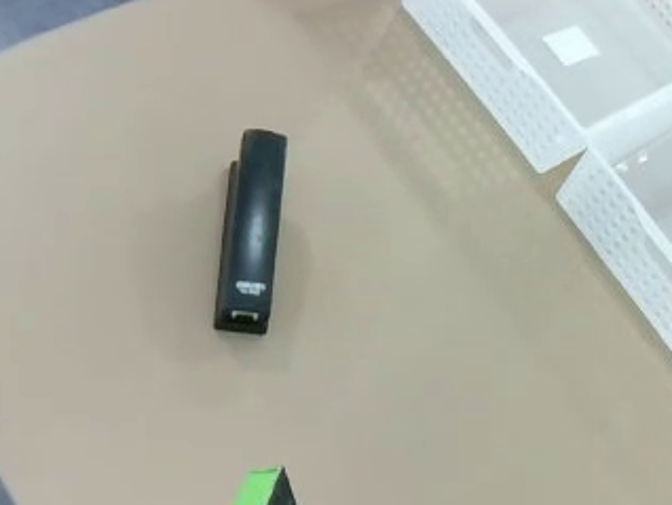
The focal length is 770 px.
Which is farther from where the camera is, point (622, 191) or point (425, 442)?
point (622, 191)

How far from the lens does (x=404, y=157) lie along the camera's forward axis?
0.557 meters

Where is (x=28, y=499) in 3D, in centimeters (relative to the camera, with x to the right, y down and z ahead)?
(-17.4, 13.6, 39.0)

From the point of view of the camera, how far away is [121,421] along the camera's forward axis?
0.424 m

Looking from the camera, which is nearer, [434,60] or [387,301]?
[387,301]

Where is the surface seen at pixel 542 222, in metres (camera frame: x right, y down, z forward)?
(0.154, -0.022, 0.562)

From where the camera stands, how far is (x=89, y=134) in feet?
1.642

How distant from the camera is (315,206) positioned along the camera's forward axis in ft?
1.704

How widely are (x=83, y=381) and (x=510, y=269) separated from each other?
0.980 feet

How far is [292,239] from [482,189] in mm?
154

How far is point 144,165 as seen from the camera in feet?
1.645

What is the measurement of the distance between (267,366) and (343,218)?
4.69 inches

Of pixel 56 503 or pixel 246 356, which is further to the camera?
pixel 246 356

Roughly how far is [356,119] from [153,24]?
0.171 meters

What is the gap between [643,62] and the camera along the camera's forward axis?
68.0 centimetres

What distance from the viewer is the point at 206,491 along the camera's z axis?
1.372ft

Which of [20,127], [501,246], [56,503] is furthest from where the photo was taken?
[501,246]

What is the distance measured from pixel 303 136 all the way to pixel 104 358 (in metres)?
0.211

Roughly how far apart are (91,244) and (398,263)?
20.2 centimetres

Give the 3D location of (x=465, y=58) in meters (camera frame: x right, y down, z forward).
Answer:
(0.101, -0.154, 0.587)

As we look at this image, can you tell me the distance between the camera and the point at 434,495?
44.9cm

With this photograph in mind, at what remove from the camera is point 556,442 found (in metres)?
0.484

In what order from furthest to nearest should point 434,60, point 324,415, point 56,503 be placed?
point 434,60 → point 324,415 → point 56,503
